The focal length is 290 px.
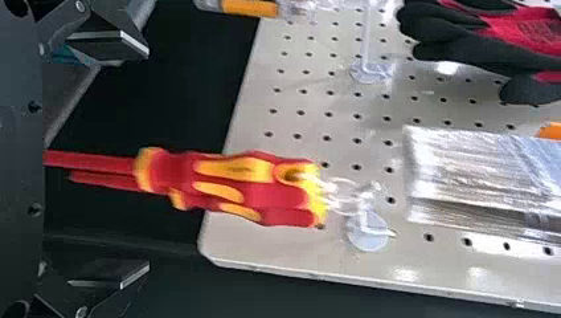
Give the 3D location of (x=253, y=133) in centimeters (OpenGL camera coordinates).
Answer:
(-3.2, 2.5, -29.0)

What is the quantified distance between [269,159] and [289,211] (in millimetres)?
36

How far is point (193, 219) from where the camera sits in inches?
11.58

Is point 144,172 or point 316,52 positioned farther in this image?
point 316,52

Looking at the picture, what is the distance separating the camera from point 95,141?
0.364 m

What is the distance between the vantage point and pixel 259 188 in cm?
15.0

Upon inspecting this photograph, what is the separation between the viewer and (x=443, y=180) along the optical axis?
0.137 m

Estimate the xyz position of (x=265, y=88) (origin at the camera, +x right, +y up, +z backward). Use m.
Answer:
(-0.022, 0.077, -0.319)

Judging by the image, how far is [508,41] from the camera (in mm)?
235

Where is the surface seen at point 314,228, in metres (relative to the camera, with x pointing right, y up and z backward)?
(0.024, -0.059, -0.241)

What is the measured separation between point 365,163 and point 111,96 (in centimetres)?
35.8

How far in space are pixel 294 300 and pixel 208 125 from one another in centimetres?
22.5

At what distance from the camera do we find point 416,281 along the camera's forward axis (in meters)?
0.216

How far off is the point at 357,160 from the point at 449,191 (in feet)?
0.429

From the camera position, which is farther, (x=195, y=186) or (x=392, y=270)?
(x=392, y=270)

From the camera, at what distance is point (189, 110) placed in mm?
375

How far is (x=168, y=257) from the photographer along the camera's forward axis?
0.262 meters

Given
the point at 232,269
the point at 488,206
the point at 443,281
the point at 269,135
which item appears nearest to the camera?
the point at 488,206

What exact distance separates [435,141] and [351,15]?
0.282 m

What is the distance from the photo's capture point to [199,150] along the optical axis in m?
0.342

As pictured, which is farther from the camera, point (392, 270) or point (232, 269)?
point (232, 269)

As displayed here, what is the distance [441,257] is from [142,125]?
1.183ft

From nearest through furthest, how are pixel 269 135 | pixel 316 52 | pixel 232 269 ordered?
pixel 232 269 < pixel 269 135 < pixel 316 52
